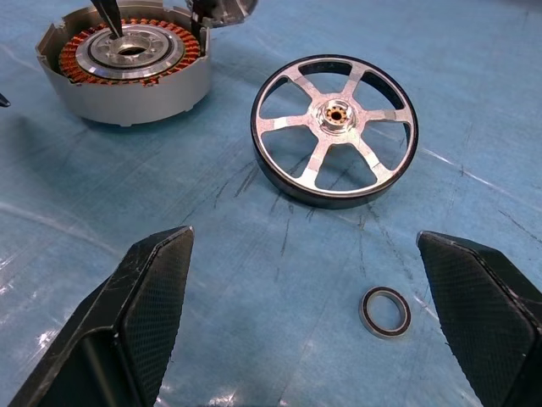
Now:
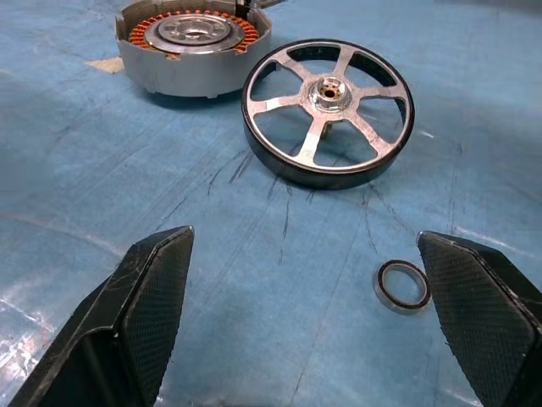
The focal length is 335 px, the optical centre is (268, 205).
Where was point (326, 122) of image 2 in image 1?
[330, 145]
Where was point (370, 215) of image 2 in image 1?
[364, 238]
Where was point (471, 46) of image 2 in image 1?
[492, 52]
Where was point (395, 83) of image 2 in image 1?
[402, 106]
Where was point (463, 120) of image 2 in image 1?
[470, 140]
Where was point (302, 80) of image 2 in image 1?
[311, 99]
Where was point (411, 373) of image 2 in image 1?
[382, 394]
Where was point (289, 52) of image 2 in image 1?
[300, 68]
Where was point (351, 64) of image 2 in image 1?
[360, 83]
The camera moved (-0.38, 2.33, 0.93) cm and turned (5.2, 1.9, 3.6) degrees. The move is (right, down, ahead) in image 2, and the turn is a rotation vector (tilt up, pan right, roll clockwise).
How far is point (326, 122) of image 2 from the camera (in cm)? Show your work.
In image 1: (330, 145)
Lens distortion: small
Without the rotation = (330, 145) rotated by (-5.2, -1.9, -3.6) degrees = (315, 173)
Parallax in y = 173 - 122 = 51 px
Pixels from centre = 173 - 205 = -32 px
Depth = (focal length * move down - pixels from centre * move ahead) / parallax = (335 * 2.33 - (-32) * 0.93) / 51 = (780.55 - (-29.76)) / 51 = 810.31 / 51 = 15.9 cm
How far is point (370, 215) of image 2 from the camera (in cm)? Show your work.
In image 1: (364, 238)
Lens distortion: small
Without the rotation = (364, 238) rotated by (-5.2, -1.9, -3.6) degrees = (356, 263)
Parallax in y = 263 - 215 = 48 px
Pixels from centre = 263 - 205 = 58 px
Depth = (focal length * move down - pixels from centre * move ahead) / parallax = (335 * 2.33 - 58 * 0.93) / 48 = (780.55 - 53.94) / 48 = 726.61 / 48 = 15.1 cm
